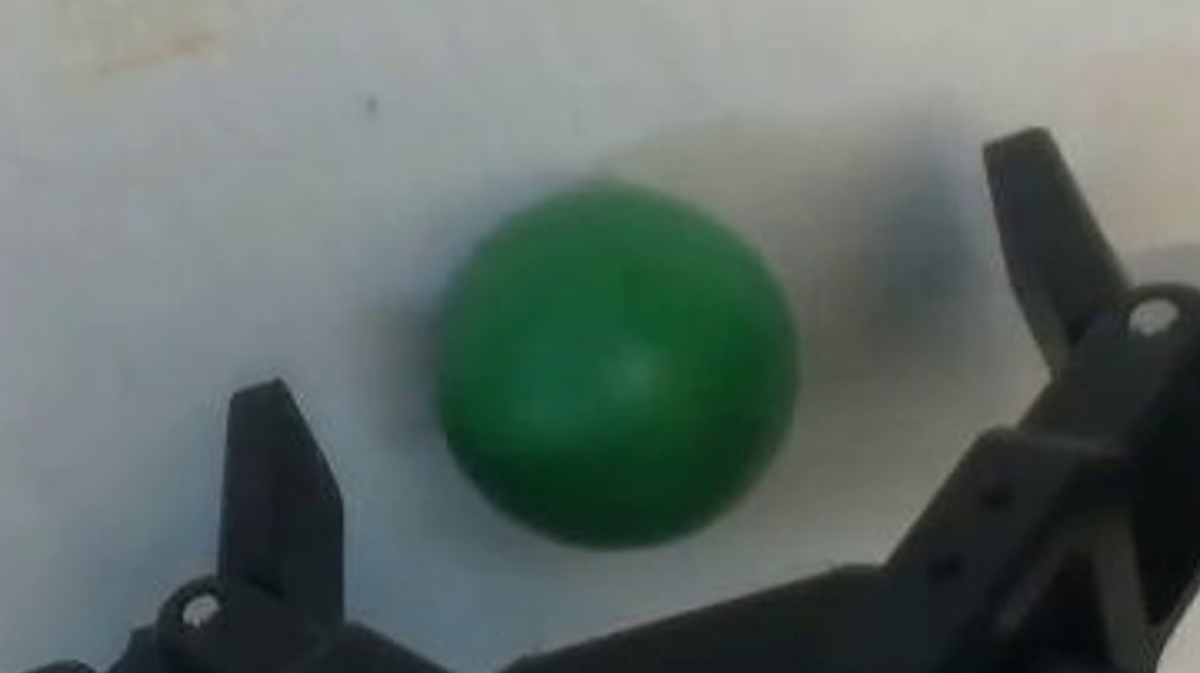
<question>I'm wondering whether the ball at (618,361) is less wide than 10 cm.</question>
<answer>Yes</answer>
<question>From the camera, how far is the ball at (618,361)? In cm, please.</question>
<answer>22.5 cm</answer>
